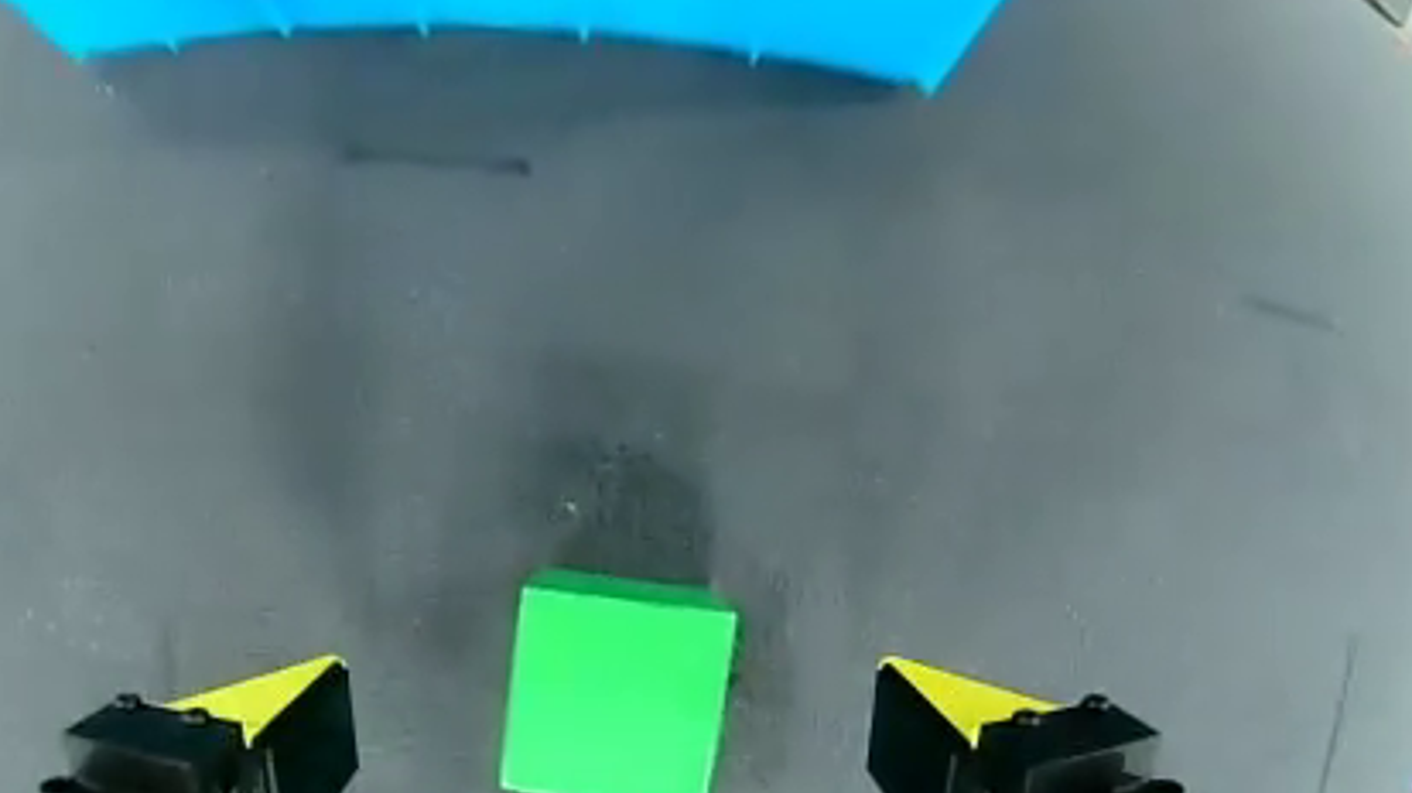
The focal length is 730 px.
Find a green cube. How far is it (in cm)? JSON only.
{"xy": [620, 671], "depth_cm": 8.6}
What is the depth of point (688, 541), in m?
0.116
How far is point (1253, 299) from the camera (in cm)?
12.3
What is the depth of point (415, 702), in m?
0.112
